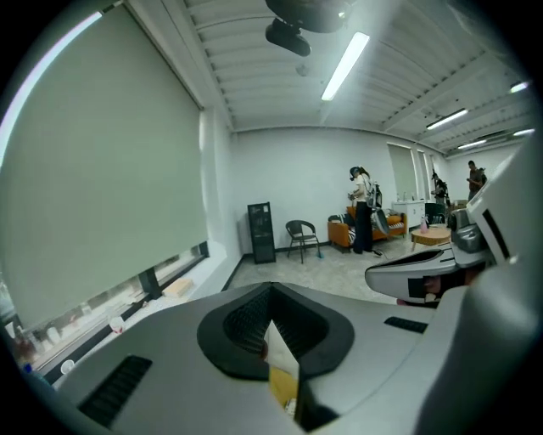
Let me know the depth of the spot at pixel (338, 132). Roughly is fine.
Answer: 2.6 meters
Let me know the depth of the spot at pixel (339, 129). Roughly is fine.
Answer: 2.6 meters
Let me know the depth of the spot at pixel (209, 200). Roughly is fine.
Answer: 1.6 meters
Let me know the depth of the spot at pixel (251, 205). Roughly is fine.
Answer: 2.2 meters
Let me know the depth of the spot at pixel (247, 251). Roughly is fine.
Answer: 2.6 meters
